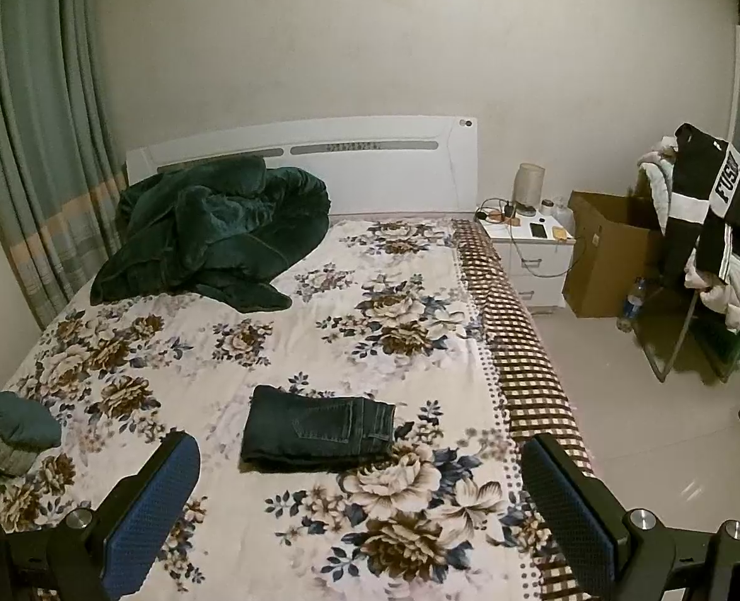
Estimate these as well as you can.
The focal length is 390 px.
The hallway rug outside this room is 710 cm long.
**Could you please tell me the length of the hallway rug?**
710 cm

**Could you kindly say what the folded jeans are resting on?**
They are resting on a bed with a floral cover.

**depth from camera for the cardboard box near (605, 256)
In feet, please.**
5.8 feet

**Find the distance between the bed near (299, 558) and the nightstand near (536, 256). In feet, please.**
5.7 feet

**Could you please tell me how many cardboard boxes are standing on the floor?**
One cardboard box

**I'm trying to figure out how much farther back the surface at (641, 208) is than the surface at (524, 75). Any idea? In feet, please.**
0.9 feet

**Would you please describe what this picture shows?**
A bedroom with folded dark jeans and a bunched-up dark green blanket on a flower-patterned bed, with a white nightstand, a cardboard box and clothes draped on the right, and two gripper jaws in the foreground.

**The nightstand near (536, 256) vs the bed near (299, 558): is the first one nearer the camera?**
no

